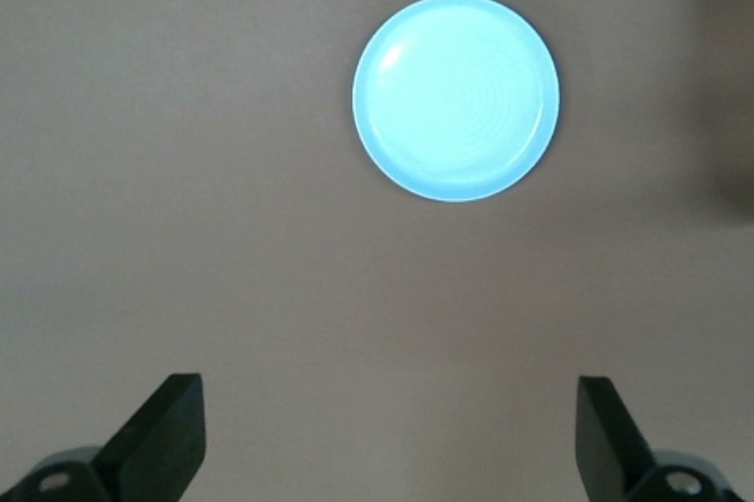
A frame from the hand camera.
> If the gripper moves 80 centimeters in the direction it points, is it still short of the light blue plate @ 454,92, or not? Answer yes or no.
no
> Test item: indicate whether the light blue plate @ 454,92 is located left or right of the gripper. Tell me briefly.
To reach the light blue plate @ 454,92, the hand has to go right.
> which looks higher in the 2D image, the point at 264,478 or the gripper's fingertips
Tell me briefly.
The gripper's fingertips are higher in the 2D image.
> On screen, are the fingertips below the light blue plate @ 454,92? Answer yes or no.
Yes.
